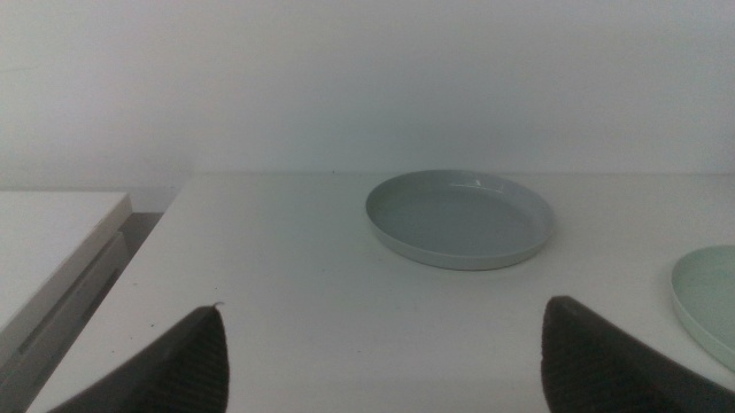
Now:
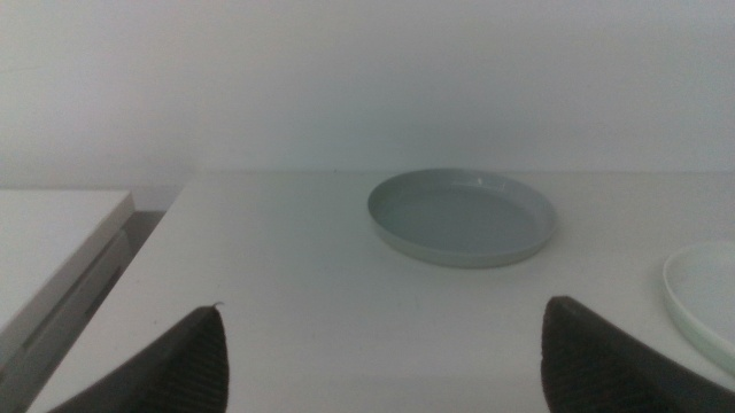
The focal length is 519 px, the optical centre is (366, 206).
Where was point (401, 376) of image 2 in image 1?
[401, 378]
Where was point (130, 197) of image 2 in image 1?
[127, 199]
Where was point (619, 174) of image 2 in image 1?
[617, 176]
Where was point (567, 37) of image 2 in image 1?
[566, 38]
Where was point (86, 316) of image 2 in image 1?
[83, 318]
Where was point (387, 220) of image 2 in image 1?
[386, 222]
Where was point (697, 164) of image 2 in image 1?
[695, 165]
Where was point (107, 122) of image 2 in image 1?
[104, 123]
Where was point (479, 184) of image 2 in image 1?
[478, 185]
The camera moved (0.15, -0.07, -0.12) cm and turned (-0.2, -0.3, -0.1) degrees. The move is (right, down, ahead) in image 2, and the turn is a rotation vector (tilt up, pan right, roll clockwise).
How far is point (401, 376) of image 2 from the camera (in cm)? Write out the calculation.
Same point in image 1: (401, 378)
Lens distortion: small
With the camera's turn undone = (401, 378) rotated by (0.2, 0.3, 0.1) degrees = (403, 376)
Shift in x = 403 - 401 = 2 px, too small to triangulate
Estimated depth ≈ 34.3 cm
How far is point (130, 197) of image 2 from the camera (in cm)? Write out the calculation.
Same point in image 1: (127, 199)
Lens distortion: small
With the camera's turn undone = (127, 199) rotated by (0.2, 0.3, 0.1) degrees = (130, 197)
Shift in x = 130 - 130 = 0 px, too small to triangulate
Estimated depth ≈ 59.6 cm
